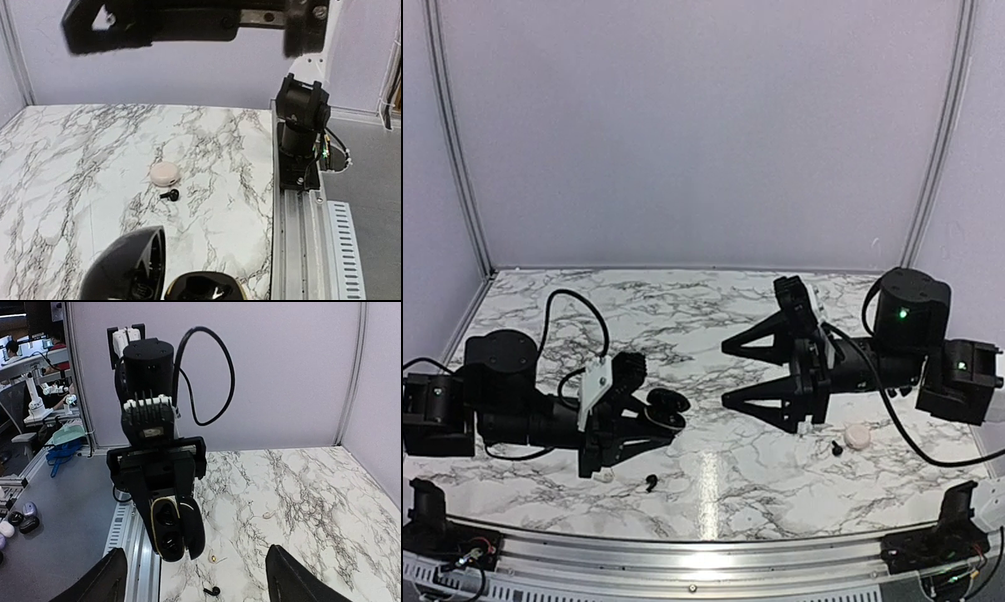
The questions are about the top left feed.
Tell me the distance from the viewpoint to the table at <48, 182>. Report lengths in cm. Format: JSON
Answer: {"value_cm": 50.4}
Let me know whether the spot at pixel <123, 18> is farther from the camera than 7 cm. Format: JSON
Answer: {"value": true}
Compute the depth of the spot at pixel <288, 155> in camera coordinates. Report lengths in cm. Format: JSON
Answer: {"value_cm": 51.7}
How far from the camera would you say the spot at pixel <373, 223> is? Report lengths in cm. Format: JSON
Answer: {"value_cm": 40.1}
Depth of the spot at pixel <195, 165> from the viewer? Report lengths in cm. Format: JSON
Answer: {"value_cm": 52.3}
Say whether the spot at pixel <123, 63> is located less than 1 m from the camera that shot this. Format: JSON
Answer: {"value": true}
